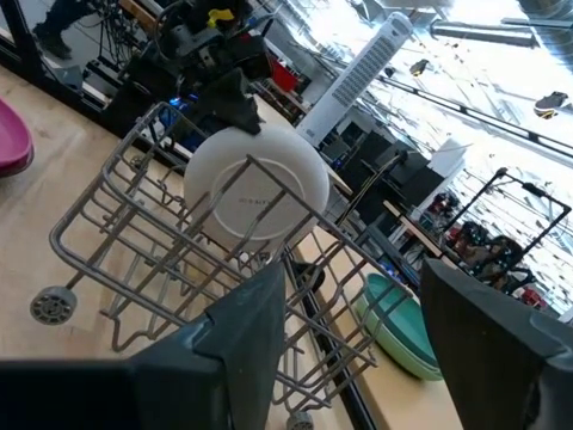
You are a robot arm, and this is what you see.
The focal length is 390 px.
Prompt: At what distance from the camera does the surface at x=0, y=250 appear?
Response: The surface at x=0, y=250 lies at roughly 32.8 cm from the camera.

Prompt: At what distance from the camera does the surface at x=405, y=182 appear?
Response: The surface at x=405, y=182 lies at roughly 423.4 cm from the camera.

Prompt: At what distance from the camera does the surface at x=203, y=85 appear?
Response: The surface at x=203, y=85 lies at roughly 45.7 cm from the camera.

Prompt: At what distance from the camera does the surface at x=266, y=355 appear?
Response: The surface at x=266, y=355 lies at roughly 8.2 cm from the camera.

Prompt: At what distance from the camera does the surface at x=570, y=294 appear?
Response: The surface at x=570, y=294 lies at roughly 442.5 cm from the camera.

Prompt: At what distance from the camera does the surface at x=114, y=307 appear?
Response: The surface at x=114, y=307 lies at roughly 35.6 cm from the camera.

